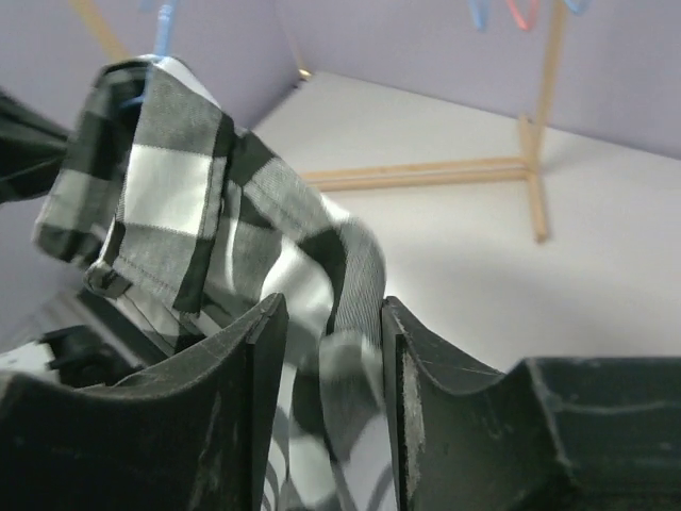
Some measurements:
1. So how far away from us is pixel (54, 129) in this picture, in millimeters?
Roughly 324 mm from the viewpoint.
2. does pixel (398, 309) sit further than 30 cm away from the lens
no
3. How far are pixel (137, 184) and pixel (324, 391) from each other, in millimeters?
Best guess: 130 mm.
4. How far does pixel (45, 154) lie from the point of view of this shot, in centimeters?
Looks like 31.9 cm.
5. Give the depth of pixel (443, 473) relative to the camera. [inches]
I'd estimate 2.5 in.
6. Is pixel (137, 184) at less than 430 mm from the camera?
yes
